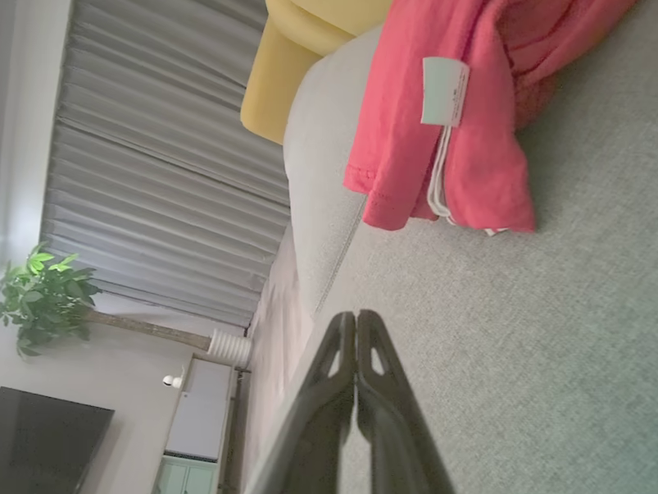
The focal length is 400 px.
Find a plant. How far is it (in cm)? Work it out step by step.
Pixel: (45, 297)
Opposite edges: (33, 356), (57, 261)
Apparent size = √((57 - 33)² + (356 - 261)²) = 98 px
True size ≈ 74.7 cm
Depth = focal length · true size / apparent size = 400 · 74.7 / 98 = 304.9 cm
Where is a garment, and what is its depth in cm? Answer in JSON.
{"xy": [474, 88], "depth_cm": 16.9}
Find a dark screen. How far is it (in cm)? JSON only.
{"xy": [3, 473], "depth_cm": 212.2}
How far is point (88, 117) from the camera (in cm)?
324.2
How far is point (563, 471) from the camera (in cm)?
14.0
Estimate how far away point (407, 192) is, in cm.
21.2
